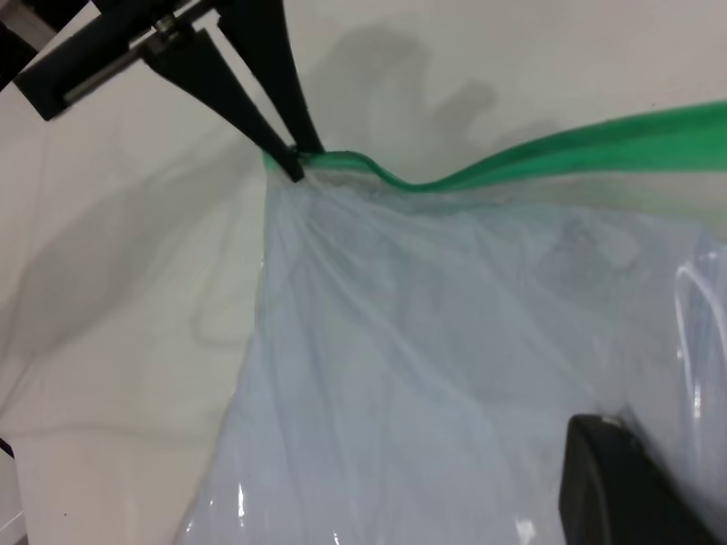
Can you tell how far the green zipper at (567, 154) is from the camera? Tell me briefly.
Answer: 13.6 inches.
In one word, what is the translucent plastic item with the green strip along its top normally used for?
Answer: Storage
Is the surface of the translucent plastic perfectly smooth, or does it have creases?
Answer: It has creases running across it.
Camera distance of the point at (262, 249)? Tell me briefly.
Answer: 16.6 inches.
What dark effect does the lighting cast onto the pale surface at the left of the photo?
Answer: The lighting casts soft shadows onto the pale surface.
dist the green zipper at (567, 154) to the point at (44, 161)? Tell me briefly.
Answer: ~18.0 inches
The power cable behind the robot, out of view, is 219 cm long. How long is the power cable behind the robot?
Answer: The power cable is 219 cm long.
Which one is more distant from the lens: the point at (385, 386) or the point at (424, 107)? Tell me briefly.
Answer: My answer is the point at (424, 107).
